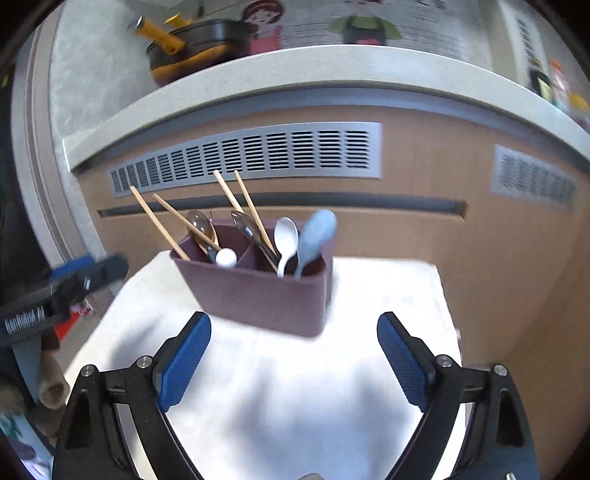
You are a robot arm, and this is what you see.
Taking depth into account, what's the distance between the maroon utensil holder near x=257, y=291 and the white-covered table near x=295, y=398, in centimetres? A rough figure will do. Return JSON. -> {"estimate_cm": 11}
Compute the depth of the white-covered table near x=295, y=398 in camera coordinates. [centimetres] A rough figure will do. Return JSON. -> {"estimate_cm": 18}
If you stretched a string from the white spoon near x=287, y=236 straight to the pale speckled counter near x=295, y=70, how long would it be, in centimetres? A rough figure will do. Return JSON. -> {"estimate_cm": 22}
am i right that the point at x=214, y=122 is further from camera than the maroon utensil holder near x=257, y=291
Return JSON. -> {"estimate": true}
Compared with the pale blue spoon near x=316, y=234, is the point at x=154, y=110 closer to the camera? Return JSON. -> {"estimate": false}
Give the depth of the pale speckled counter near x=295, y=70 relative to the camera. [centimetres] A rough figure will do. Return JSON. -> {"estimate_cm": 22}
